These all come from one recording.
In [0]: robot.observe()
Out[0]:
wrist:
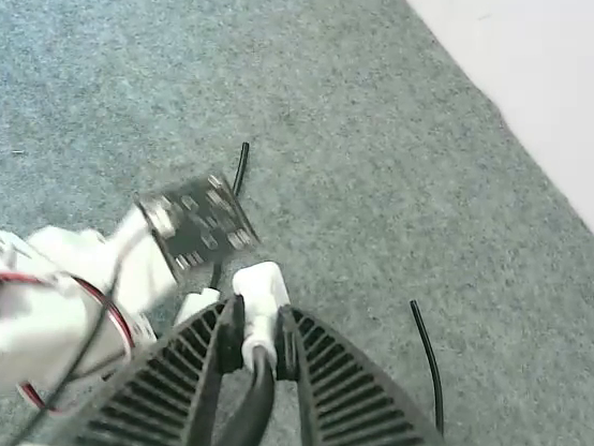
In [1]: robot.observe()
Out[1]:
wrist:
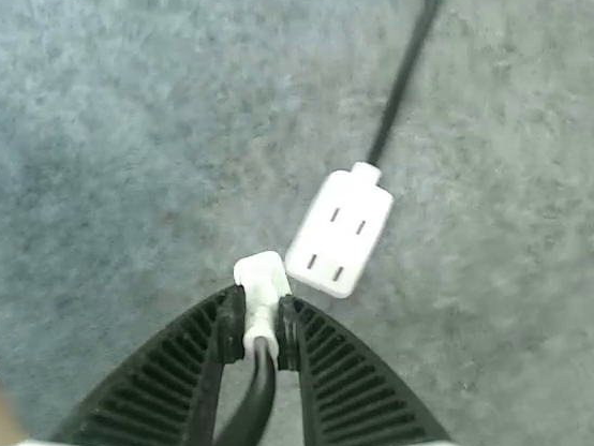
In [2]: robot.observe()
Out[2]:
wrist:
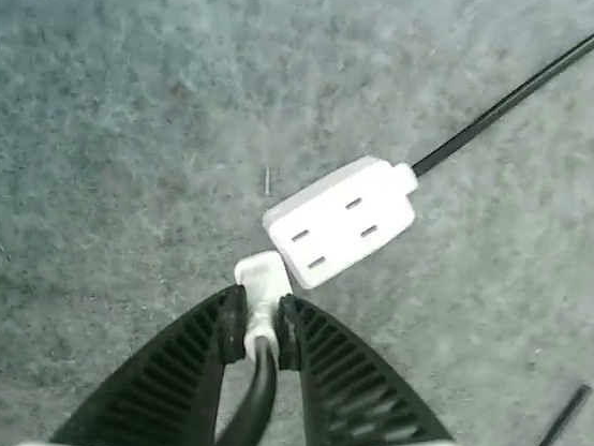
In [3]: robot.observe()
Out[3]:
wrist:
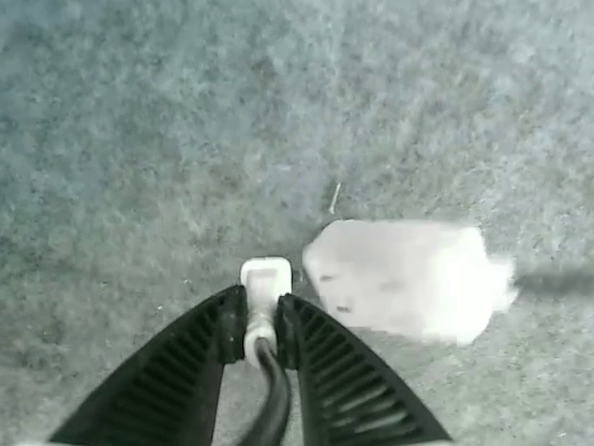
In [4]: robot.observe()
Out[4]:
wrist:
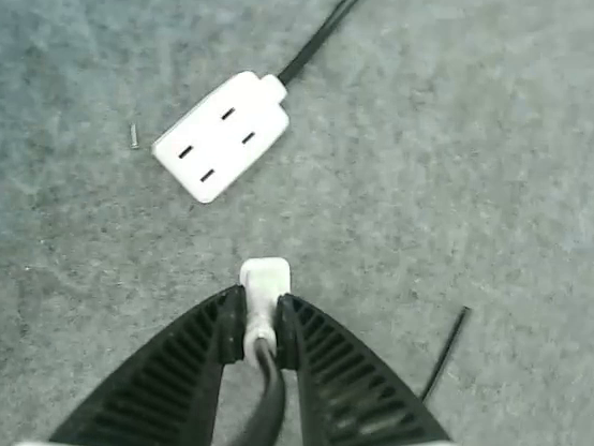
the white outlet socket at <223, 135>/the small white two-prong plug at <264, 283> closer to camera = small white two-prong plug
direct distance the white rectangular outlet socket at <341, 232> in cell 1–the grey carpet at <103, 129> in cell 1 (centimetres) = 11
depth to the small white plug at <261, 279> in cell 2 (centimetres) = 15
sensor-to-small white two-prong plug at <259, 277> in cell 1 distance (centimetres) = 15
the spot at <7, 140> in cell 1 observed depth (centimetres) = 21
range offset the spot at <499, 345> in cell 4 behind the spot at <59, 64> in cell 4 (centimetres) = 10
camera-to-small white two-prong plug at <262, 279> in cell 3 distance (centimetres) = 15
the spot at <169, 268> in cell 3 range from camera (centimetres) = 16
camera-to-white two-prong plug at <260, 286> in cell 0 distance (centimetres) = 15
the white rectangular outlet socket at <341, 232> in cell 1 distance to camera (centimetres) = 20
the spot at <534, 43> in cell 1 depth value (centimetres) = 23
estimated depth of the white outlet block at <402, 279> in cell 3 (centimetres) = 17
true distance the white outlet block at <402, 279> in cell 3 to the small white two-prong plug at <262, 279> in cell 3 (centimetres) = 5
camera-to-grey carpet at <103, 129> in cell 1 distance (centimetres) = 21
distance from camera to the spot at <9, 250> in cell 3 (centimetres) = 15
